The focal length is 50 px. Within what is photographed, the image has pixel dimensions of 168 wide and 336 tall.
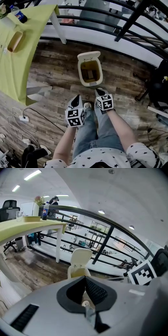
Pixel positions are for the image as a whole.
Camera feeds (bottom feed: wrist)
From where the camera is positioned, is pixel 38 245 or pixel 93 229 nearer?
pixel 93 229

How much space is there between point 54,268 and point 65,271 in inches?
8.34

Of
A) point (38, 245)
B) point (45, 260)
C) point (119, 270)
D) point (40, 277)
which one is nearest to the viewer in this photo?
point (40, 277)

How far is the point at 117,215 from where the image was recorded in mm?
3459

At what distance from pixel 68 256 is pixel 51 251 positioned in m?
0.399

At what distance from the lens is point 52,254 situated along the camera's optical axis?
958 millimetres

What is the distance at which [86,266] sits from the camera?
986mm

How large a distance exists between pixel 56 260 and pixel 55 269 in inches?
7.50

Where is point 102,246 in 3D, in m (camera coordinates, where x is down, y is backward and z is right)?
(-0.102, -0.849, 0.337)

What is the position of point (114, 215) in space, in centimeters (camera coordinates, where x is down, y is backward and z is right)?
(-348.6, -359.8, 287.3)

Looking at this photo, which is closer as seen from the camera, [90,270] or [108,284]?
[108,284]

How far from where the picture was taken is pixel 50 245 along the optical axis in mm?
1150

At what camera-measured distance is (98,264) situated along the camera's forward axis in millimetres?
1153

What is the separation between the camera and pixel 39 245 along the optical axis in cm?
101.7

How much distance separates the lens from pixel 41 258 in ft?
2.748

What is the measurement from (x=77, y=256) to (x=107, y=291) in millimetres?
390

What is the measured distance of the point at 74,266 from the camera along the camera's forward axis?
511 millimetres
